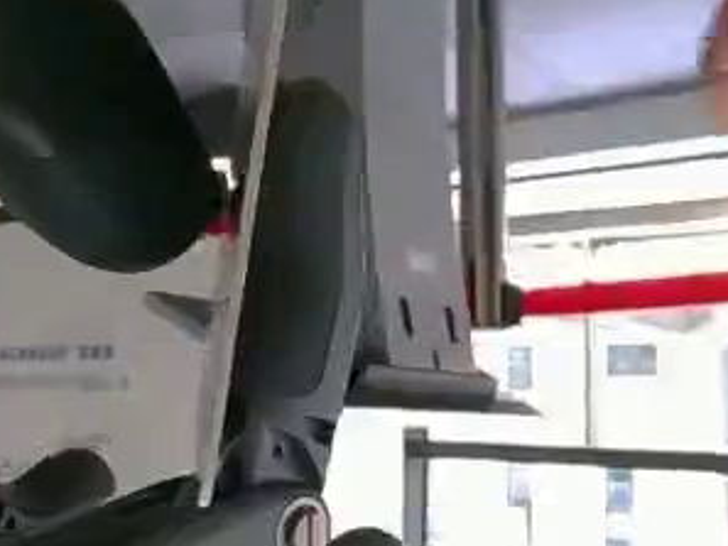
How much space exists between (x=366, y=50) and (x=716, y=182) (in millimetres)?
2781

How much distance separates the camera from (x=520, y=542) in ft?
12.459

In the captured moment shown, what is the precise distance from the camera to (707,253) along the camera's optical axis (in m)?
3.981

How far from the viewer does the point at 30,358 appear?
3576 mm

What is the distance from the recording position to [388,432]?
3746mm

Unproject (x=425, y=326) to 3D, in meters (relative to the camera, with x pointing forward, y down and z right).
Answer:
(1.295, 0.065, 0.069)

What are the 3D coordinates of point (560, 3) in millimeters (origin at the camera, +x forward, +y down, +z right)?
(2725, -671, 476)

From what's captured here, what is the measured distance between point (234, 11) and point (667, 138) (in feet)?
4.588

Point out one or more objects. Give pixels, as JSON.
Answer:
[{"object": "thin card", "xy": [263, 99]}]

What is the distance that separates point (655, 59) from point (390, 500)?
1.694 meters

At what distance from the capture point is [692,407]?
3574 mm

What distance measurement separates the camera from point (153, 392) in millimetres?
3242

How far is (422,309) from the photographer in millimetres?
1304

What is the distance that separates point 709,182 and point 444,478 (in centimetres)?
140.0

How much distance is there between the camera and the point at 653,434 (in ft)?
11.889
